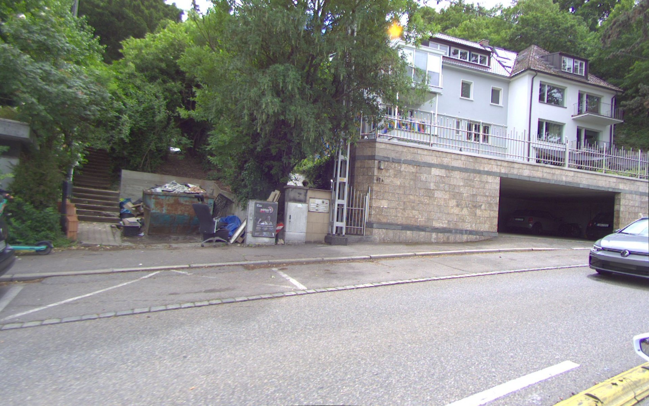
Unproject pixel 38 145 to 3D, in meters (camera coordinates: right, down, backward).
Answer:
(-6.85, -1.36, -7.91)

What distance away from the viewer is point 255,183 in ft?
35.1

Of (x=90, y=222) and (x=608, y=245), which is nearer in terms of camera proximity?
(x=608, y=245)

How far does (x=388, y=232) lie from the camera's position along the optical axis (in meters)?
11.3

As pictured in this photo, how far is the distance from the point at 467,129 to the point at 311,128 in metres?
7.32

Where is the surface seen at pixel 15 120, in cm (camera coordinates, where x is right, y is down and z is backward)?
(-672, -176, -718)

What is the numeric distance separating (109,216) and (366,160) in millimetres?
8742

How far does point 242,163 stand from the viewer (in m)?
10.7

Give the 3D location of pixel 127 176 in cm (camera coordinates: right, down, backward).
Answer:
(-794, -111, -1324)

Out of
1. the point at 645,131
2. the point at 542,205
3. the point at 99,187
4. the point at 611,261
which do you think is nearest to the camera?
the point at 611,261

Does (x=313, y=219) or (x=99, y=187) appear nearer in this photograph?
(x=313, y=219)

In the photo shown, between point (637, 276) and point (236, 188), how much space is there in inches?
476

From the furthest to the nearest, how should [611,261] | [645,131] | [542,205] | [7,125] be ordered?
[645,131]
[542,205]
[611,261]
[7,125]

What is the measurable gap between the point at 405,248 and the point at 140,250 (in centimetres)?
669

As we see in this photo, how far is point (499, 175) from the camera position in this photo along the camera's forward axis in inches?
523

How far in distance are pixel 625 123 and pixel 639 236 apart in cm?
3662

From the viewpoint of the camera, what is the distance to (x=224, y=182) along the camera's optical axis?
14.2 m

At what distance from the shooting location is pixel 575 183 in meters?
14.0

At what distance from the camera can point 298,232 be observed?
9538mm

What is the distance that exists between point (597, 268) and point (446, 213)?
4718mm

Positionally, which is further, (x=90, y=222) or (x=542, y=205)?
(x=542, y=205)

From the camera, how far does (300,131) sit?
754 cm

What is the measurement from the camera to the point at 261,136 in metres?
8.80
